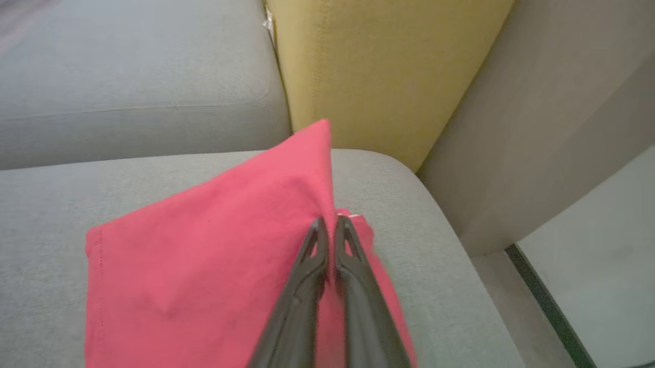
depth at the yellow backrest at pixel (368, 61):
35.4 centimetres
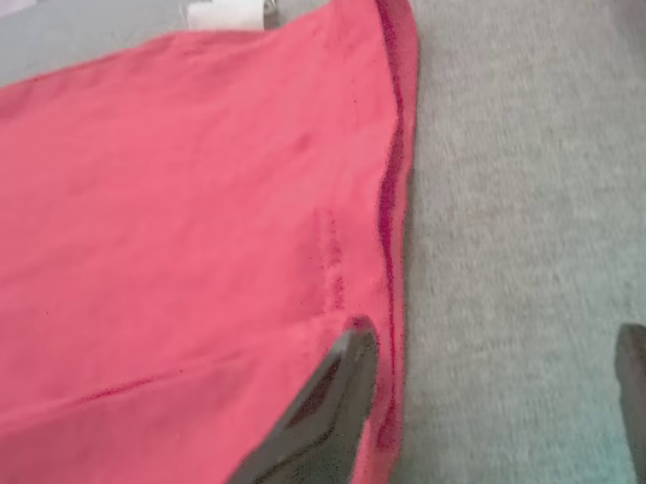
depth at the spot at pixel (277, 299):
14.6 centimetres
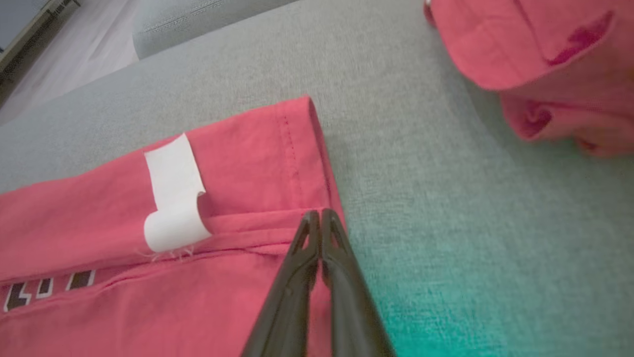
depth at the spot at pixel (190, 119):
17.1 centimetres
